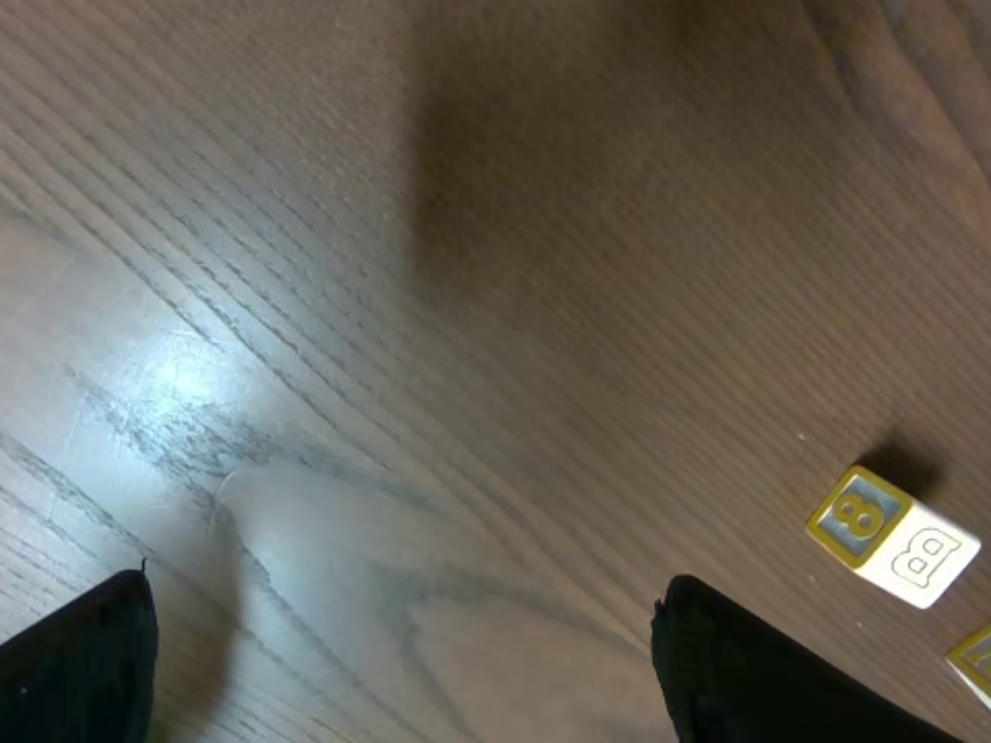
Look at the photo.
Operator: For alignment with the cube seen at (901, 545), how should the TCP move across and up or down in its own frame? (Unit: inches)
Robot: 6.2 in right, then 2.7 in down
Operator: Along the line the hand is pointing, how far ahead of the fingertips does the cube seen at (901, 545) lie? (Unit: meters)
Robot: 0.094 m
